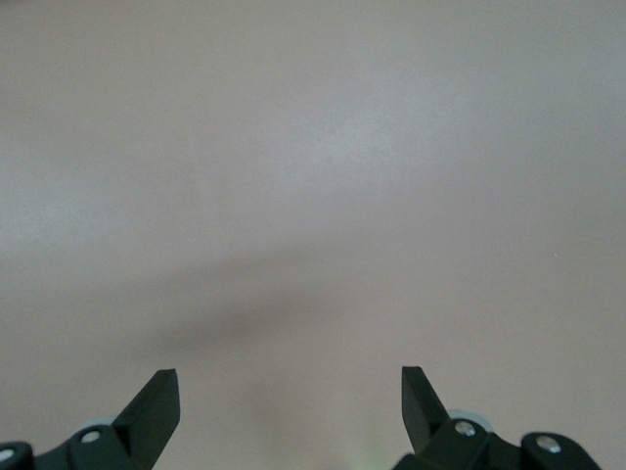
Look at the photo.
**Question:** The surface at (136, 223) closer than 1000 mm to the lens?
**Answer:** Yes.

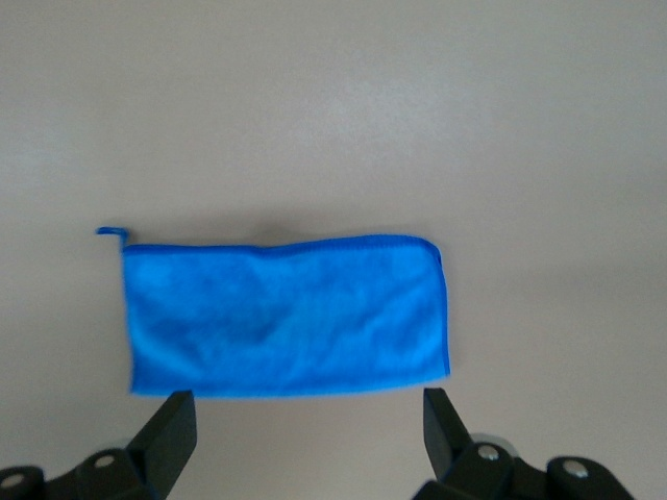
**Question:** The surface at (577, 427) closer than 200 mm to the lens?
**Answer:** No.

